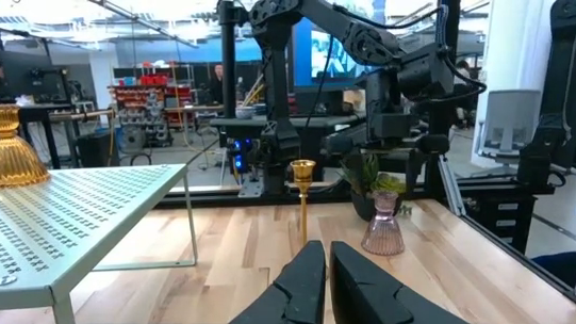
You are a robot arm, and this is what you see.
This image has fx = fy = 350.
What depth does the camera see the amber ribbed holder near (x=14, y=168) at?
(A) 37.3 centimeters (B) 19.6 centimeters (C) 71.1 centimeters (D) 10.3 centimeters
Answer: A
From the tips of the fingers, how far is it to the gold candle stick holder near (x=303, y=165)?
(A) 30.0 centimeters (B) 18.2 centimeters (C) 49.5 centimeters
Answer: A
For the amber ribbed holder near (x=14, y=168), what's the left/right correction for the gripper?
(A) 31.9 centimeters to the left (B) 31.9 centimeters to the right
Answer: A
